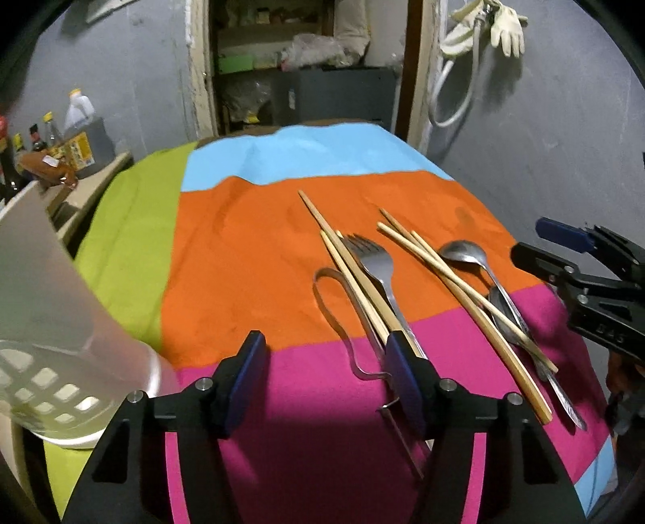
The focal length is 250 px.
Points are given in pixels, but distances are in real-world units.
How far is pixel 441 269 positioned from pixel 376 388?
0.101 meters

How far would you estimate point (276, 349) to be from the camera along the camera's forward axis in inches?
5.34

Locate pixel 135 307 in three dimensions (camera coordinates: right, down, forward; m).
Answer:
(-0.146, 0.028, 0.150)

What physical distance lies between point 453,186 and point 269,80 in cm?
174.4

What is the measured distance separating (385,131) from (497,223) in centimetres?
25.9

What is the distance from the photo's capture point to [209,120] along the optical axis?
20.53 inches

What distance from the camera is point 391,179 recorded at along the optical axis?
0.269m

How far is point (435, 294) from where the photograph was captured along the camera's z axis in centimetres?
16.6

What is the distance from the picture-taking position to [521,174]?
52.2cm

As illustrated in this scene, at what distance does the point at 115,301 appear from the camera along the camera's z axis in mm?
150

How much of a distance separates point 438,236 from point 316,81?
965mm

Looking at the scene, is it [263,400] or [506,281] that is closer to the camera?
[263,400]

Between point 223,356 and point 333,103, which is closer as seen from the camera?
point 223,356

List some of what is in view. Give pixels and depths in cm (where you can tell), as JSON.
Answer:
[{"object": "striped cloth", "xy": [241, 250], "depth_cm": 18.7}, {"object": "white perforated holder", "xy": [48, 306]}]

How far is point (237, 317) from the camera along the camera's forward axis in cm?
14.9

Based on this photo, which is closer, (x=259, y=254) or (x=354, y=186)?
(x=259, y=254)

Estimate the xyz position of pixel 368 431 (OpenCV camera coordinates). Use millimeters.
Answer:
(23, 82, 107)

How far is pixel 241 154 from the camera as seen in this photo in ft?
0.933
